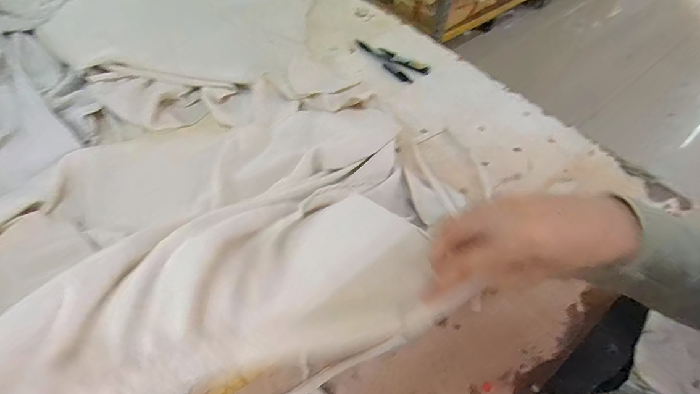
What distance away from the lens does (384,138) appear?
441mm

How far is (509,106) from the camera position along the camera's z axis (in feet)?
1.702

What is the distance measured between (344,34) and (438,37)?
1.153 m

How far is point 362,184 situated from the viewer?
413 millimetres

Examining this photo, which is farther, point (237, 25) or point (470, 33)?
point (470, 33)

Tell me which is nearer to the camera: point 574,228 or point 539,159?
point 574,228

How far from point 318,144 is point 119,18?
416 millimetres

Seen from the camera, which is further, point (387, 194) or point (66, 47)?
point (66, 47)

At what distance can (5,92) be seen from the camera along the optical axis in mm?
459

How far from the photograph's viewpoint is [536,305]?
36.5 centimetres

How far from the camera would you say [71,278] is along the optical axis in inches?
12.15

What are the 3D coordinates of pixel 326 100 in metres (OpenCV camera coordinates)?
(-0.032, -0.134, 0.499)

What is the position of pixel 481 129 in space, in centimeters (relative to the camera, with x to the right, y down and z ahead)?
(18.7, -9.5, 50.6)

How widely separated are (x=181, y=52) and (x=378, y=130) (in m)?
0.343

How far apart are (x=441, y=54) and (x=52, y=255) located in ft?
1.941

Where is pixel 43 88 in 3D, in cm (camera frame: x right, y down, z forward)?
(-41.0, -14.5, 47.8)

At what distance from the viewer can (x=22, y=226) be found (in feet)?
1.277

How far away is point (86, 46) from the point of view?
21.39 inches

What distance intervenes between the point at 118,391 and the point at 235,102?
1.247ft

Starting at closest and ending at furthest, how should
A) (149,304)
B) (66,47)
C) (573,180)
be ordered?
(149,304), (573,180), (66,47)

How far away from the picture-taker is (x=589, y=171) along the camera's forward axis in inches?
18.16

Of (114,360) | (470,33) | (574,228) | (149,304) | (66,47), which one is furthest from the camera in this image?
(470,33)

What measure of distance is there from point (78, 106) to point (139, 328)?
14.72 inches
